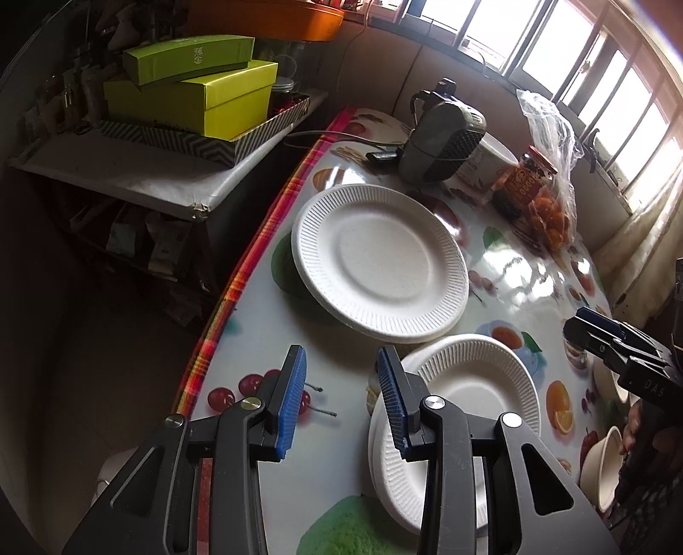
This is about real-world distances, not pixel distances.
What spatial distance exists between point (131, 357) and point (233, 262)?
576 mm

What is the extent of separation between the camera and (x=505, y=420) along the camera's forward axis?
63 millimetres

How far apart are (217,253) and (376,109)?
487 millimetres

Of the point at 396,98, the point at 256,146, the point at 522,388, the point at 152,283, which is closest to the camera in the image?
the point at 522,388

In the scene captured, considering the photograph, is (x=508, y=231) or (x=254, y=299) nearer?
(x=254, y=299)

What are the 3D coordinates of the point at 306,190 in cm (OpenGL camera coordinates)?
(-3.7, 10.5, -27.3)

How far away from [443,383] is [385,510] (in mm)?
110

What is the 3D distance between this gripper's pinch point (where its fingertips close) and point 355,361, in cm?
6.5

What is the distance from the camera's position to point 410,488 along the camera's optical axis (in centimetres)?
14.2

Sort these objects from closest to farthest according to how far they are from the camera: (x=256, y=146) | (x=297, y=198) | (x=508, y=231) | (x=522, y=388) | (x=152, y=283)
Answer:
(x=522, y=388) → (x=297, y=198) → (x=256, y=146) → (x=508, y=231) → (x=152, y=283)

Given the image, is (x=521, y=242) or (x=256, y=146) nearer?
(x=256, y=146)

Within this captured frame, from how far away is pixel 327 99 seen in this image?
516 millimetres

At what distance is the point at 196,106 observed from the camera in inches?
8.30

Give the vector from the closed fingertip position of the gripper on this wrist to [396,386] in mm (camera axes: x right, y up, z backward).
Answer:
(20, -1, 43)

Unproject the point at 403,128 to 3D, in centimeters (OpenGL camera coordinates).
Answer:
(13.0, 32.5, -45.9)

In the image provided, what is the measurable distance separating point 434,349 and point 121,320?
935 mm

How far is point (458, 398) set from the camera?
0.618 feet

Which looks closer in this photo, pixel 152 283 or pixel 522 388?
pixel 522 388

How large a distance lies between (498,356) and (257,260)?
224mm

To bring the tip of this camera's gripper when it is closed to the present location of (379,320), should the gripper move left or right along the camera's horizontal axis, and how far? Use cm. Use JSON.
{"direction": "right", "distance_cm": 3.0}

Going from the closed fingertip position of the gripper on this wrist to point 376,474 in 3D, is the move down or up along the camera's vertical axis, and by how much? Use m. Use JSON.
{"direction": "down", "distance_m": 0.087}

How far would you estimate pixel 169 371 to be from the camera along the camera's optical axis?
0.64 metres

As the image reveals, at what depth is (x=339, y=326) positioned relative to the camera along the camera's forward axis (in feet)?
0.66

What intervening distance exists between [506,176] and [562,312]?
24.7cm

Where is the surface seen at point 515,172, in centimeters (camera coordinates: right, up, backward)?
(29.5, 19.2, -33.8)

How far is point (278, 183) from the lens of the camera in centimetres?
47.2

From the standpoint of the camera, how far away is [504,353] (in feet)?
0.64
